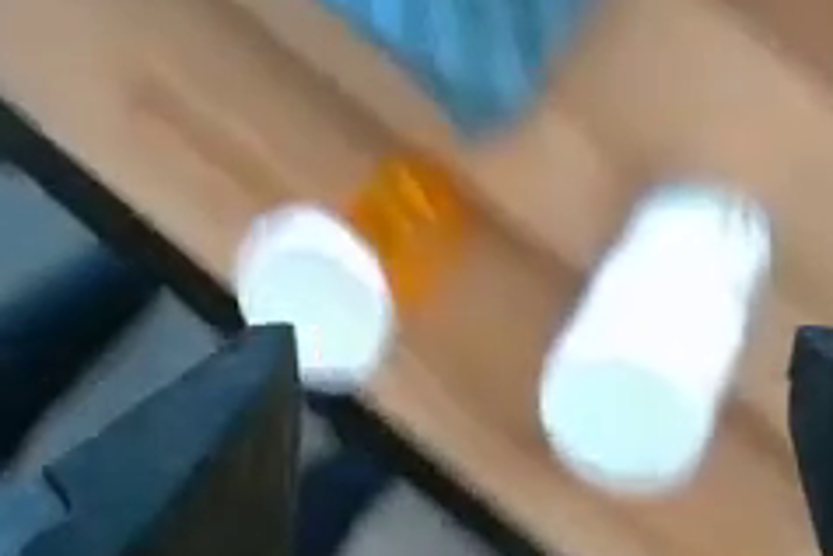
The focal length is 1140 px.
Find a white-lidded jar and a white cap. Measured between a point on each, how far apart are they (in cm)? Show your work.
White-lidded jar: at (638, 368), depth ≈ 25.6 cm
White cap: at (306, 271), depth ≈ 30.4 cm
Gap across the image ≈ 8.3 cm
Depth gap = 30.4 - 25.6 = 4.8 cm
Distance = √(gap across the image² + depth gap²) = √(8.3² + 4.8²) = 9.6 cm
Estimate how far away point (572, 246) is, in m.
0.346
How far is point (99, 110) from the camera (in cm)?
40.0
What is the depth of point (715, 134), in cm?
31.6
